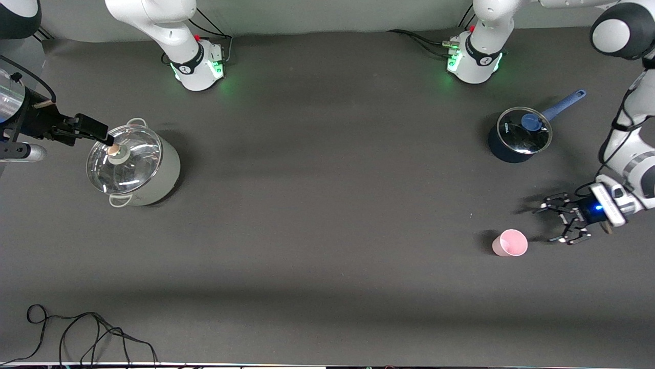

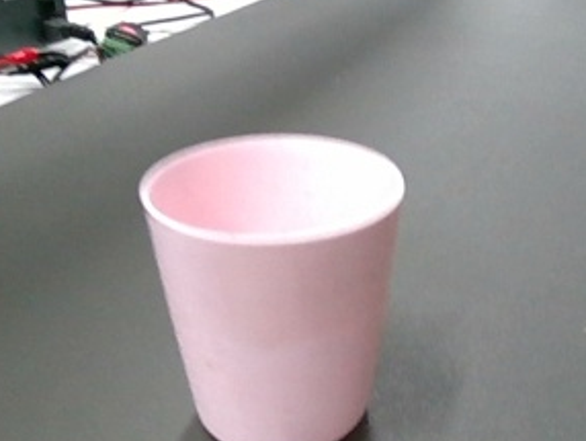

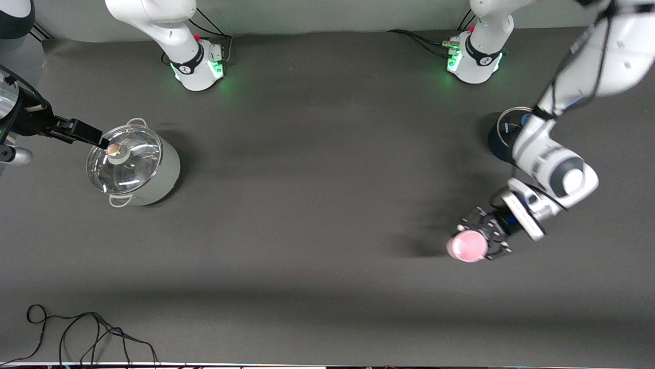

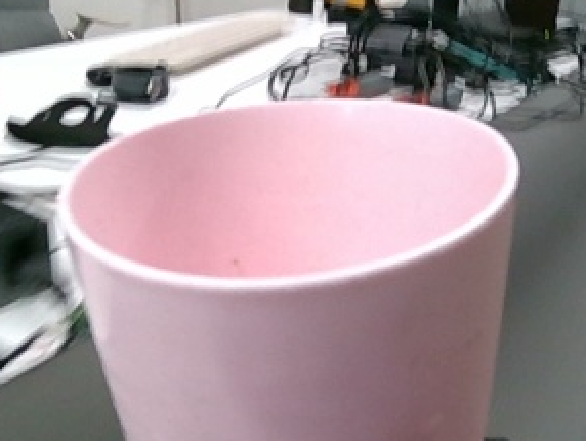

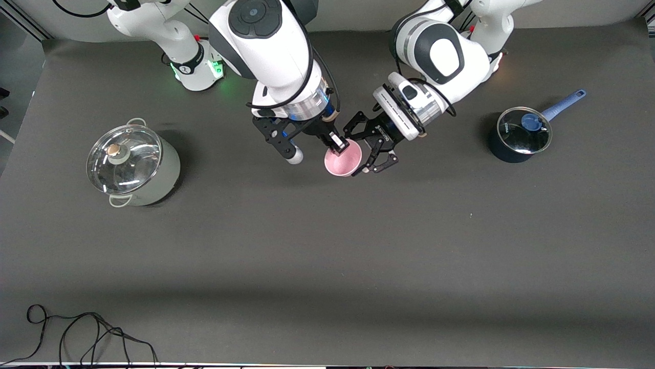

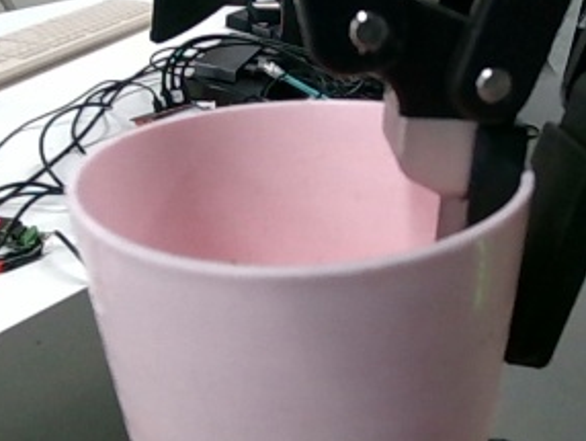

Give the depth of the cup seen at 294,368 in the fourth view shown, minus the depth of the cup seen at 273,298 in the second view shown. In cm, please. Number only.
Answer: -12.1
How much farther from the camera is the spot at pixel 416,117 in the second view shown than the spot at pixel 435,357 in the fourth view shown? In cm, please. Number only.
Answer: 44.9
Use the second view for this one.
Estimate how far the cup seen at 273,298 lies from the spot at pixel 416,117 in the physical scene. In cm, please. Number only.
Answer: 36.0
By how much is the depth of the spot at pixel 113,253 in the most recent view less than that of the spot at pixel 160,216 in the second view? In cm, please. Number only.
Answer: 11.9
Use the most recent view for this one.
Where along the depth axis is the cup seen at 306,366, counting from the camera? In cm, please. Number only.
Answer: 9.7
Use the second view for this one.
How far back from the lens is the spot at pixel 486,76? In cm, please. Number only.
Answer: 64.0
